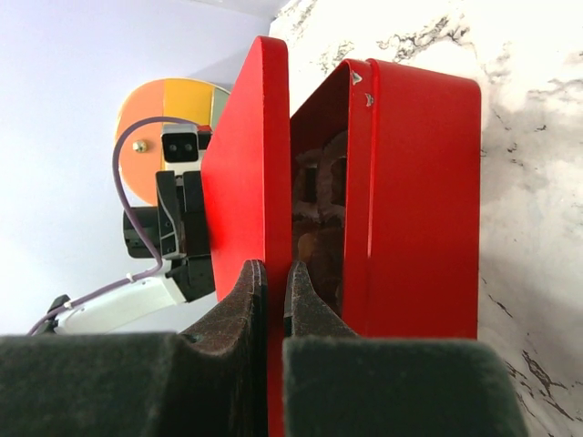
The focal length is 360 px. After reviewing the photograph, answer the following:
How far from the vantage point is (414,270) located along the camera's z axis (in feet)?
0.496

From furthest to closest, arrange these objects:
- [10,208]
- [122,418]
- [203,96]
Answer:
[10,208] > [203,96] > [122,418]

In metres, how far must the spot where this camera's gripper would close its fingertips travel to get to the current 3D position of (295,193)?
0.239

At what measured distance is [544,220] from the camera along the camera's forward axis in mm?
132

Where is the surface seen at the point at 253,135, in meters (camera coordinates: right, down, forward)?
(-0.018, -0.037, 0.154)

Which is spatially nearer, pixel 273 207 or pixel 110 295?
pixel 273 207

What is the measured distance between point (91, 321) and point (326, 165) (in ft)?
1.418

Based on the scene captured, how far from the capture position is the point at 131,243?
48.3cm

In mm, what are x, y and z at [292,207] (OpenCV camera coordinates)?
(-2, -15, 384)

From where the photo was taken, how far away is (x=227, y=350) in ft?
0.197

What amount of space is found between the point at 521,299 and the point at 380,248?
58 mm

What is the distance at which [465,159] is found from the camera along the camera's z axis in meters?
0.160

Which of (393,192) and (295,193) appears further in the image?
(295,193)

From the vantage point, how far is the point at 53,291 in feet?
2.664

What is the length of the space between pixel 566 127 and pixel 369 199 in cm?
7.4

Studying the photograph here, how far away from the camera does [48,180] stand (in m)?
0.726

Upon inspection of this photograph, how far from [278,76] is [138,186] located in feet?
1.782

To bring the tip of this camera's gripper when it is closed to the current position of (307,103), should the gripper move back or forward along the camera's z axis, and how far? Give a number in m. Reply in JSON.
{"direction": "forward", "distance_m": 0.059}

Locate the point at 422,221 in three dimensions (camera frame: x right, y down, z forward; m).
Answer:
(0.055, 0.000, 0.153)

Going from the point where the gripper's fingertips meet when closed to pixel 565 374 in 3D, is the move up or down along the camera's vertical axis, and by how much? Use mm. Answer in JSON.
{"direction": "down", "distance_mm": 34}

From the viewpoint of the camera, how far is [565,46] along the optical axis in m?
0.128

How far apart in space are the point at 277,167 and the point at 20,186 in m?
0.804

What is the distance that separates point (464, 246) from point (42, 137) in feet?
2.639

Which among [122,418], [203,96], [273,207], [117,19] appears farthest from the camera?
[117,19]

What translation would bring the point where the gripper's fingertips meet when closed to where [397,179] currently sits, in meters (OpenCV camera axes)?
(0.049, -0.037, 0.001)

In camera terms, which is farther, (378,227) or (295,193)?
(295,193)

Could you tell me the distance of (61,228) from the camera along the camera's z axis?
76.6 cm
